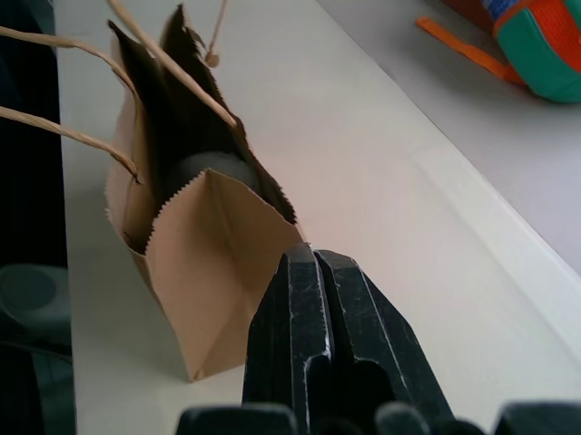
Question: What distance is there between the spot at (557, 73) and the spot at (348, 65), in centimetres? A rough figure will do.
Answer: 22 centimetres.

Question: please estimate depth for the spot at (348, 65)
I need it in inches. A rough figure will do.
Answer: 17 inches.

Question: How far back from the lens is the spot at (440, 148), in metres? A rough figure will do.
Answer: 0.35 metres.

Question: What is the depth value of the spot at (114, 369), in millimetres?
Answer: 212 millimetres.

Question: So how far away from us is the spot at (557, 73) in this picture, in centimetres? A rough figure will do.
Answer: 37 centimetres.

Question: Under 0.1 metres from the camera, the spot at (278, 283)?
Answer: Yep.

